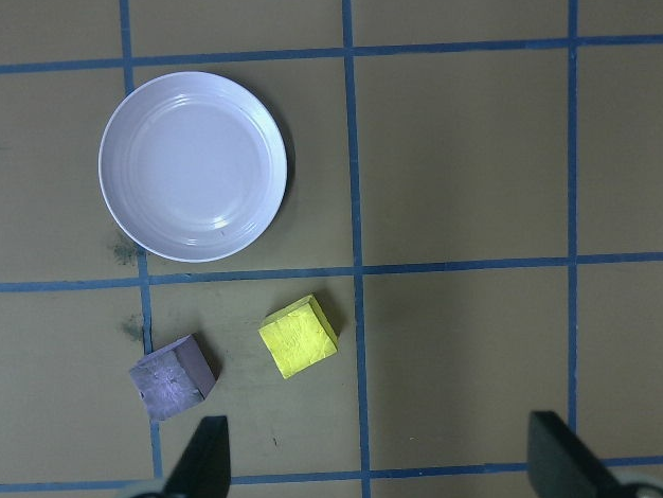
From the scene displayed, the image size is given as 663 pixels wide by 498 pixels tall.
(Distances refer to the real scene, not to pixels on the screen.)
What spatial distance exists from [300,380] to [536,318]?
0.276 m

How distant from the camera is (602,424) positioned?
55.7 centimetres

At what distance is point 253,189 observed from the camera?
539mm

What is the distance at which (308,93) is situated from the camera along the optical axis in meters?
0.534

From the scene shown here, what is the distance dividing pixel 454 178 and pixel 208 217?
27.6 cm

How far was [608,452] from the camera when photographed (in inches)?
22.04

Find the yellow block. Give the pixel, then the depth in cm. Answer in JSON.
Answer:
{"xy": [299, 335], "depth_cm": 49.6}

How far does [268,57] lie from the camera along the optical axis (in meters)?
0.531

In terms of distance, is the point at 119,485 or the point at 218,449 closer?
the point at 218,449

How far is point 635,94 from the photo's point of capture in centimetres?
52.7

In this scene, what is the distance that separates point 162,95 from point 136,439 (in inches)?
15.27

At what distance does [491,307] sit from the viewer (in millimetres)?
549

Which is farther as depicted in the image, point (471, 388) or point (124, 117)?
point (471, 388)

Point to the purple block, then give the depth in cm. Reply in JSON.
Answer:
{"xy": [172, 376], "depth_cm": 50.2}

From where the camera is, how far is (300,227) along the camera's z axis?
546mm

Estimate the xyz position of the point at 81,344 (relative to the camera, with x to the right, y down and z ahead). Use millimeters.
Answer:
(-284, 109, 561)

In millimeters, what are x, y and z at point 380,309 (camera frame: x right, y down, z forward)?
(56, 69, 552)

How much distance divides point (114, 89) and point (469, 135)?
39.2 centimetres

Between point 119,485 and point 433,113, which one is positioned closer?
point 433,113
